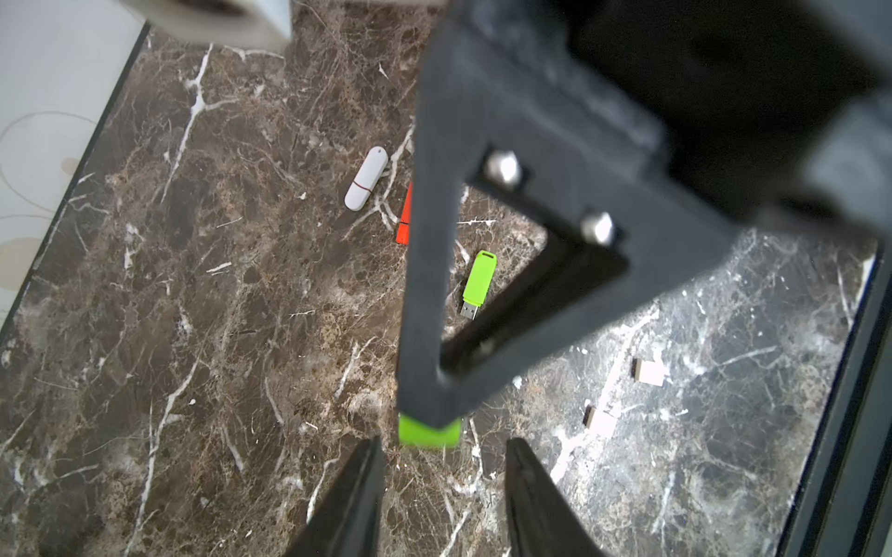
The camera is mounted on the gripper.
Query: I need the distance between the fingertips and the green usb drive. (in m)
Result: ~0.186 m.
